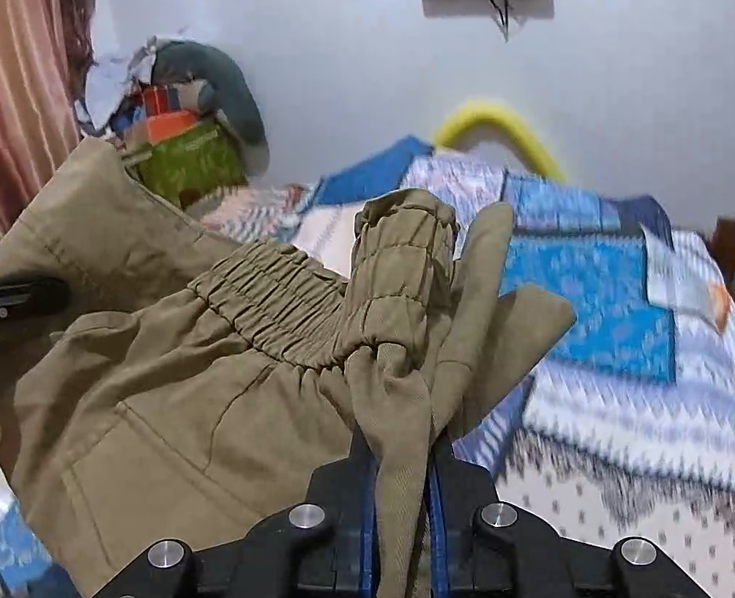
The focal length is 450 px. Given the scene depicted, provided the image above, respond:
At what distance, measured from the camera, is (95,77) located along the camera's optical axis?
1.562m

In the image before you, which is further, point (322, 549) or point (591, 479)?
point (591, 479)

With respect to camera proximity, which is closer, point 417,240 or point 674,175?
point 417,240

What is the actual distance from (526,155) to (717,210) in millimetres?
719

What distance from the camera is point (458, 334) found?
113 mm

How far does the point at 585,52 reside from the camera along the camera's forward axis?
112.0cm

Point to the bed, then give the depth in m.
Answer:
(611, 492), 0.291 m

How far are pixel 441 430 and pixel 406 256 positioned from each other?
0.050 metres

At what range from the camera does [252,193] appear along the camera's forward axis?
3.829 ft

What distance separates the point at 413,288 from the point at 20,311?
20.5 centimetres

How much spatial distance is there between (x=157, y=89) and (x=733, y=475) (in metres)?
1.883

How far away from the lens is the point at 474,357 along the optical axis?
4.29 inches

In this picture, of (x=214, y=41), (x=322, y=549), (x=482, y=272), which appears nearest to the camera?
(x=322, y=549)

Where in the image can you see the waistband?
(291, 300)

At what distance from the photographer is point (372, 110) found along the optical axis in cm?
150.9

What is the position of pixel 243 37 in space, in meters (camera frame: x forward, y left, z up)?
(1.497, 0.492, 1.012)

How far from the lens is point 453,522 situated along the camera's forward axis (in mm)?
75

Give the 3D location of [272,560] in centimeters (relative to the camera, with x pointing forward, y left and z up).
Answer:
(6.2, 1.6, -4.1)

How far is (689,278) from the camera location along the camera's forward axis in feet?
1.570
